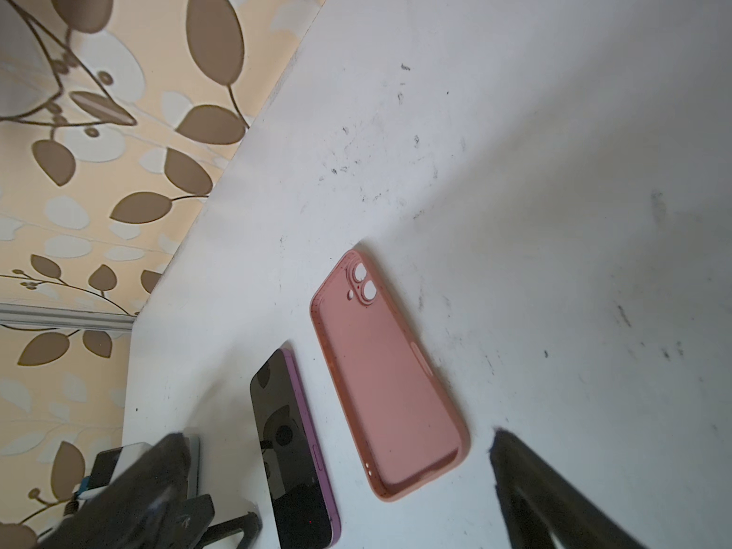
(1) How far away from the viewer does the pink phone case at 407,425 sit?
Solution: 7.6 inches.
